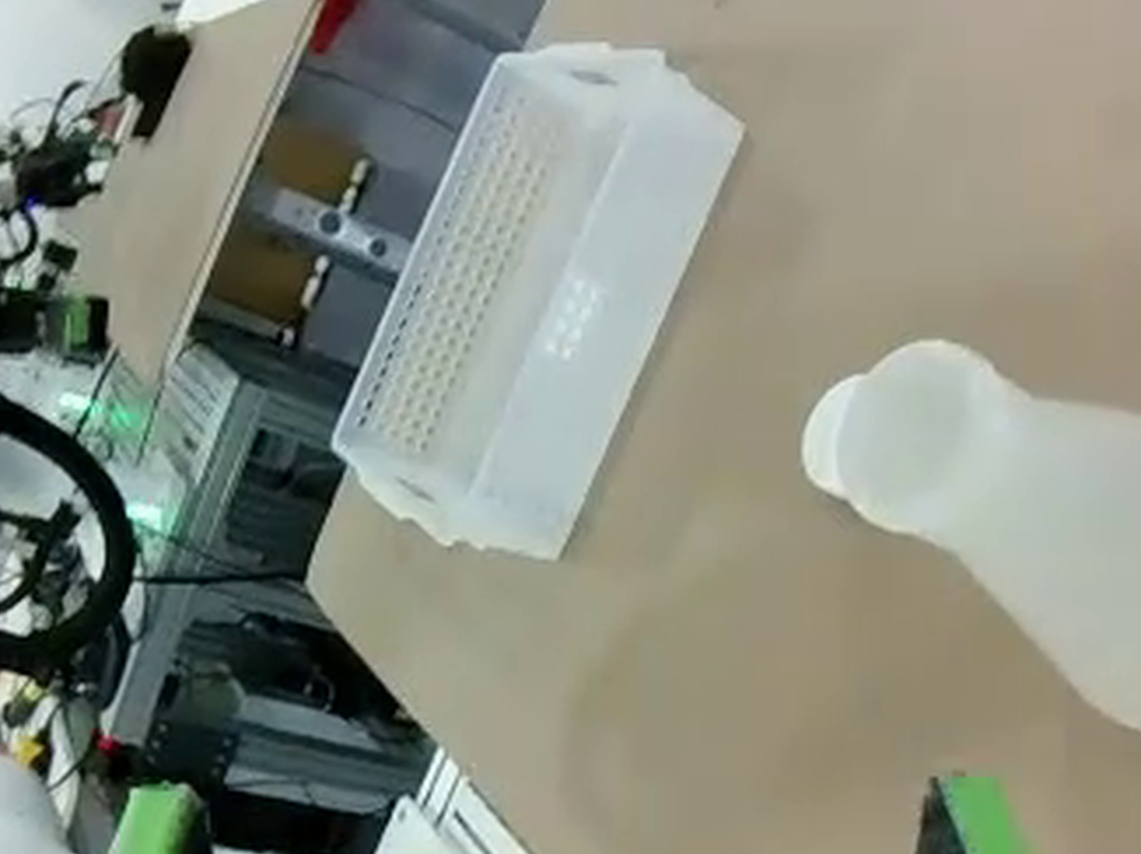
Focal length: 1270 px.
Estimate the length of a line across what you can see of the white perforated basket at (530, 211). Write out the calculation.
True size ≈ 29.1 cm
Edge pixels: (430, 531), (639, 50)
Size in pixels = √((639 - 430)² + (531 - 50)²) = 524 px
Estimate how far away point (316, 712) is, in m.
2.22
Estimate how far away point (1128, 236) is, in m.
0.46
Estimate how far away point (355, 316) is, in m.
3.71
